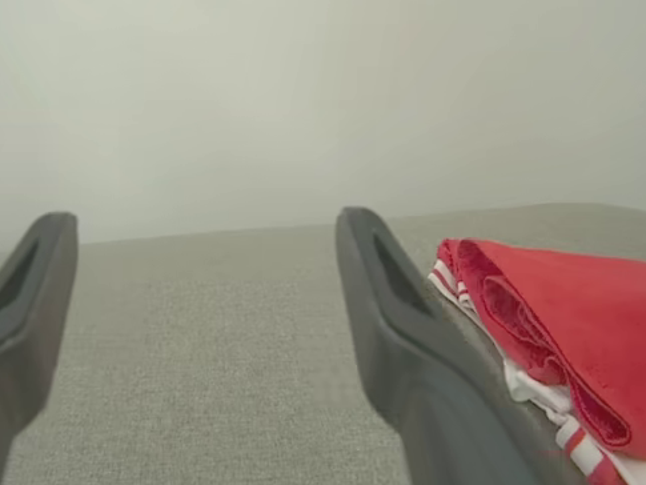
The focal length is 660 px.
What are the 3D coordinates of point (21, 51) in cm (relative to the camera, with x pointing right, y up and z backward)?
(-26.4, 16.6, -52.8)

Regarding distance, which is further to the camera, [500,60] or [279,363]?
[500,60]

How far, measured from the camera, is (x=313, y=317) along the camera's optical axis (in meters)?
0.369

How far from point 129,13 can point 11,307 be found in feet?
1.674

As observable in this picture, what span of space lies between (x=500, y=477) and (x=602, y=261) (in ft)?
1.096

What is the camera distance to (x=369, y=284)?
91 mm

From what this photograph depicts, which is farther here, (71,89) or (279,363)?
(71,89)

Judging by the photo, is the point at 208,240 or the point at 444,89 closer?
the point at 208,240

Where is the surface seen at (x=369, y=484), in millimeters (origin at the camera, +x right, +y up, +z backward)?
(16, -94, -273)

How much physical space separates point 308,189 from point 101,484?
1.327ft

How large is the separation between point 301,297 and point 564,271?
13.8 cm

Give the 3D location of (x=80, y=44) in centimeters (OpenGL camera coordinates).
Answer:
(-21.2, 17.2, -53.3)

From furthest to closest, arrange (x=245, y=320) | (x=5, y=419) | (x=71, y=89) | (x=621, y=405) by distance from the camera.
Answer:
(x=71, y=89)
(x=245, y=320)
(x=621, y=405)
(x=5, y=419)

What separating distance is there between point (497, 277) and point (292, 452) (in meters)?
0.138

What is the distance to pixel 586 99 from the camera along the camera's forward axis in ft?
2.075

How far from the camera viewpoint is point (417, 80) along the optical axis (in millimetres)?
600

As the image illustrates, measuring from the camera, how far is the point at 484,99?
61.8cm

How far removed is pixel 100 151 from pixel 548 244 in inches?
15.07

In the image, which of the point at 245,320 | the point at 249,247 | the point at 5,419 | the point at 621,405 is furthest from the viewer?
the point at 249,247

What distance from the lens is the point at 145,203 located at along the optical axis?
2.007 feet

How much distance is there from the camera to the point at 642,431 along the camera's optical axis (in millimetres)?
271

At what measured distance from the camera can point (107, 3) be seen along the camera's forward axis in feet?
1.711

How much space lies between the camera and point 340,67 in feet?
1.910
